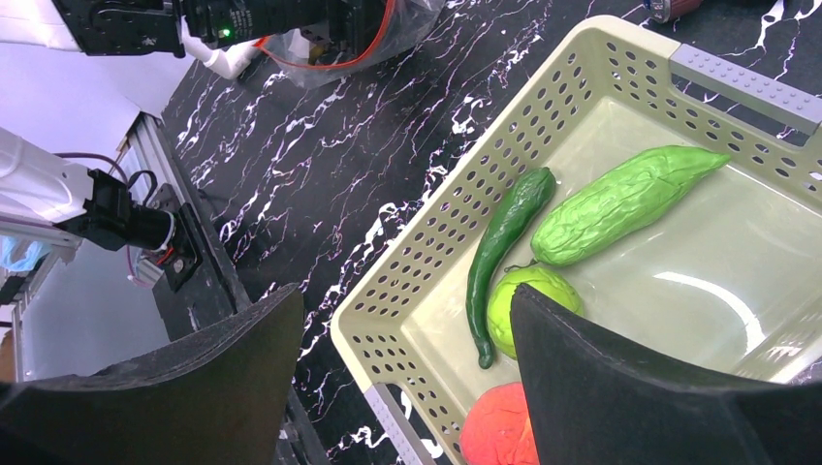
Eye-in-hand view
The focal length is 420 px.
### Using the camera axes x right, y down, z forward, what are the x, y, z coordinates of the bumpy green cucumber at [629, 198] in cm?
[14.0, -2.5, 26.9]

